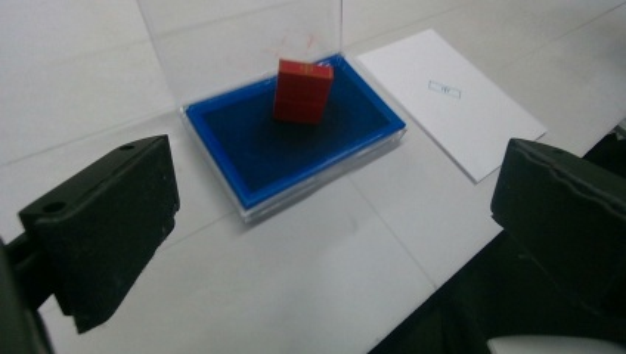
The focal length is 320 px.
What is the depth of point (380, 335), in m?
0.17
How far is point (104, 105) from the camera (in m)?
0.22
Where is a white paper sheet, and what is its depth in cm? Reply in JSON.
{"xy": [456, 105], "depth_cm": 27.9}
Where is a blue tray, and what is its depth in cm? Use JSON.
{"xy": [270, 154], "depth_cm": 20.4}
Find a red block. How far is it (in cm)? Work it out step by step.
Position in the image: (304, 78)
Opposite edges: (277, 89), (326, 96)
Apparent size = √((326 − 277)² + (96 − 89)²) = 49 px
True size ≈ 3.1 cm
Distance = focal length × true size ÷ apparent size = 320 × 3.1 ÷ 49 = 20.2 cm
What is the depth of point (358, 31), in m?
0.31
